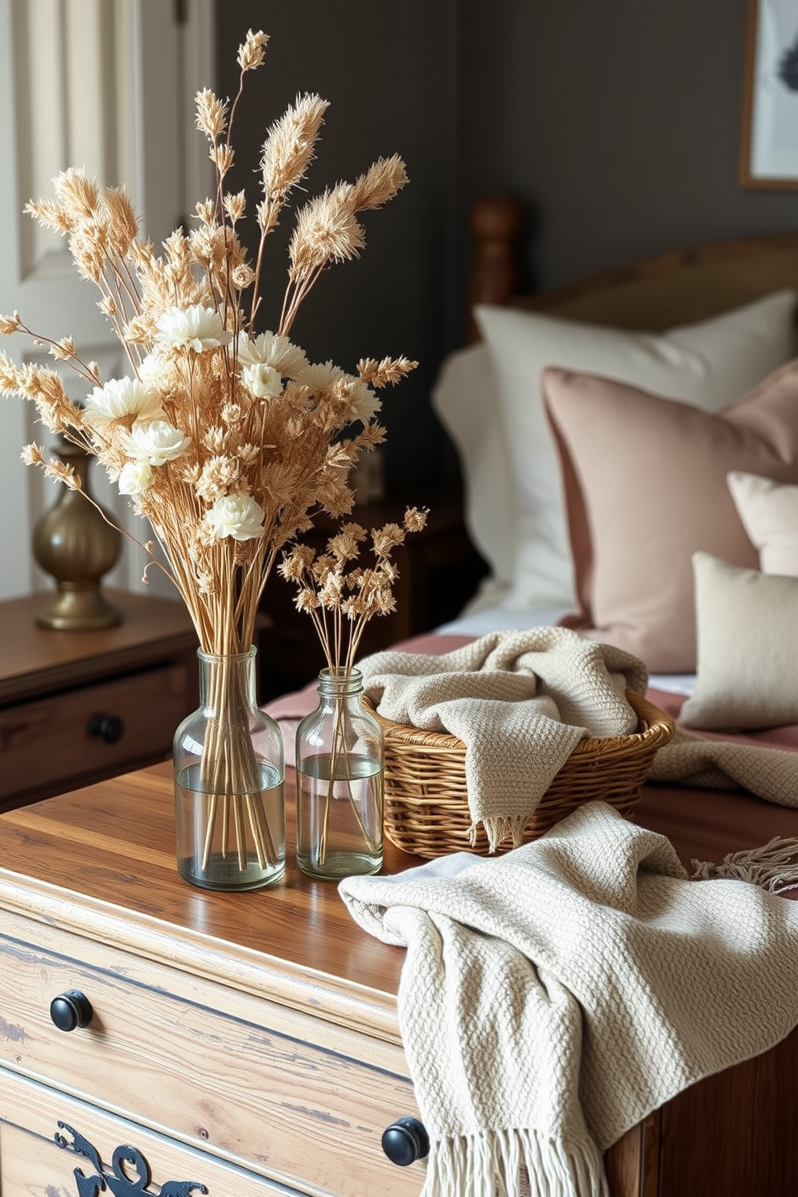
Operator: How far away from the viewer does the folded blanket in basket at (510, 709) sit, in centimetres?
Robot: 179.3 centimetres
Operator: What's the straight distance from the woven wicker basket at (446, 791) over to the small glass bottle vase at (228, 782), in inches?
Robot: 6.7 inches
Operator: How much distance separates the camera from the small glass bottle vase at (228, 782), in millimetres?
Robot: 1729 millimetres
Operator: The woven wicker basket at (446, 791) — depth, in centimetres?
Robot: 177.2 centimetres
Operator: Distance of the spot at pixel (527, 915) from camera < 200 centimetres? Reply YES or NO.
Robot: YES
